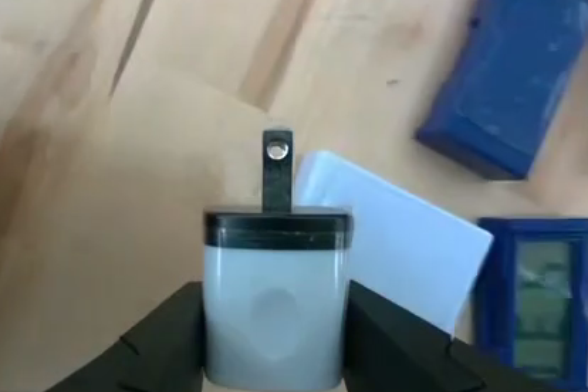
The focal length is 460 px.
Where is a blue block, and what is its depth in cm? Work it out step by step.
Location: (485, 128)
Edge pixels: (464, 49), (563, 92)
Size in the image = √((563 - 464)² + (92 - 49)²) = 108 px
Real size ≈ 3.4 cm
Distance = focal length × real size / size in the image = 460 × 3.4 / 108 = 14.5 cm
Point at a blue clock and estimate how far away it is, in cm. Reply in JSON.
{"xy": [534, 283], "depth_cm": 14.6}
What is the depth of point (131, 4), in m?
0.131
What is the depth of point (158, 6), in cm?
13.2
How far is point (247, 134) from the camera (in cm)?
13.9
